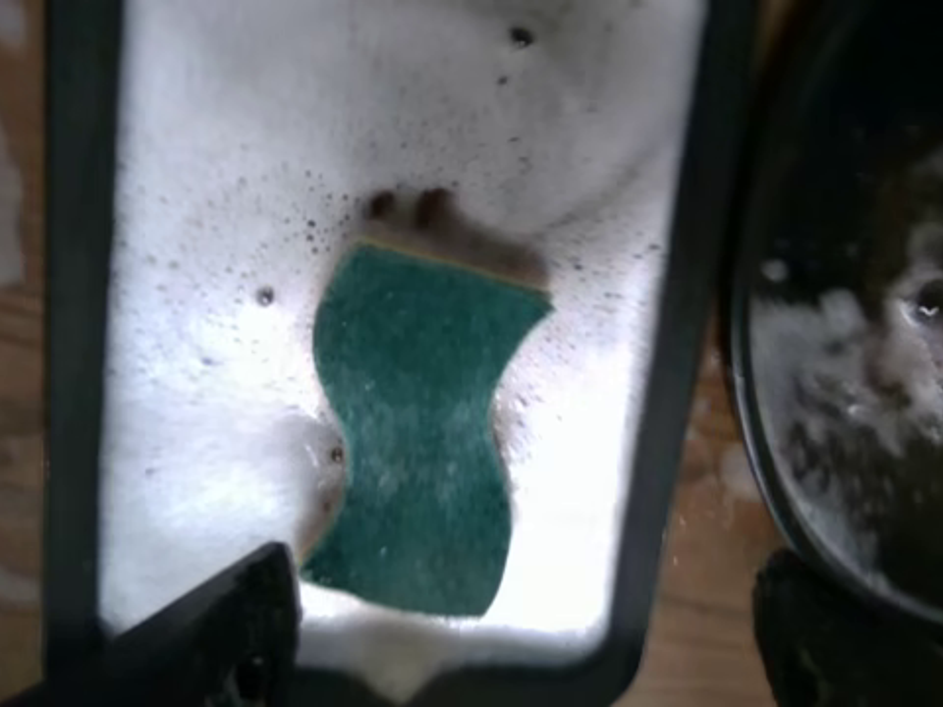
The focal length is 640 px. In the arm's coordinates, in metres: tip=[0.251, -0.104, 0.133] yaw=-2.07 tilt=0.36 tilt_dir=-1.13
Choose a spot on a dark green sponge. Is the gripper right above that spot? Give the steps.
Dark green sponge: pixel (425, 323)
Spot straight below the gripper: (448, 401)
Gap right in the image ≈ -0.007 m
Gap up in the image ≈ 0.026 m
Image right, in the arm's axes = (cos(yaw), sin(yaw)) = (cos(-2.07), sin(-2.07)) = (-0.479, -0.878)
Image up, in the arm's axes = (-sin(yaw), cos(yaw)) = (0.878, -0.479)
Move = gap right × image right + gap up × image up = -0.007 × (-0.479, -0.878) + 0.026 × (0.878, -0.479) = (0.026, -0.006) m
Target = tip + move = (0.251, -0.104) + (0.026, -0.006) = (0.277, -0.110) m
Length of the move = √(0.026² + (-0.006)²) = 0.027 m
Lined up (within 0.02 m)? 0.027 ≥ 0.02, so no
